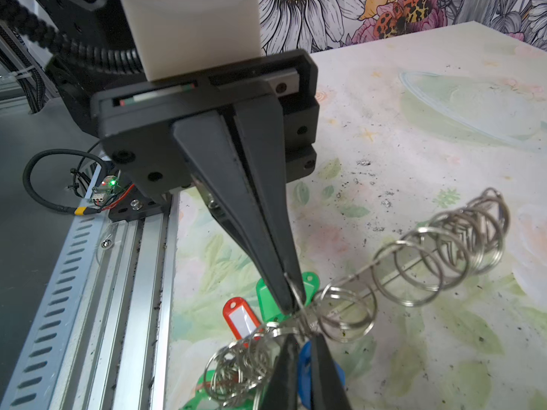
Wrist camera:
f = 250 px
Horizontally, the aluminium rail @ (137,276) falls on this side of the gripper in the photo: left
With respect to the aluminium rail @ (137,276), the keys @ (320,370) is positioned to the right in the frame.
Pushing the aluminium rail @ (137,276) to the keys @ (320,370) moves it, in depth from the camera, closer
